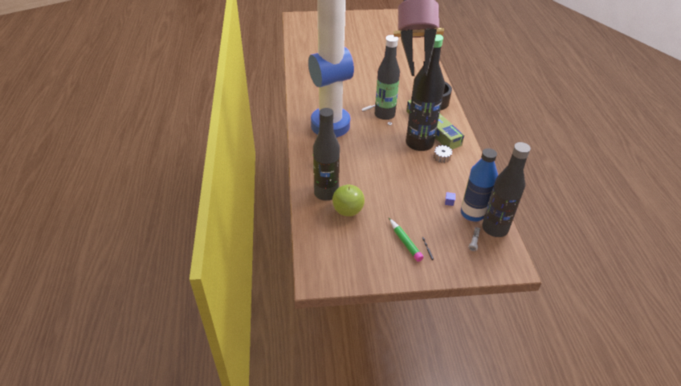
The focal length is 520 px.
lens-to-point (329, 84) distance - 129 centimetres
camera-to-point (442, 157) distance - 131 centimetres
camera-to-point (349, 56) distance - 127 centimetres
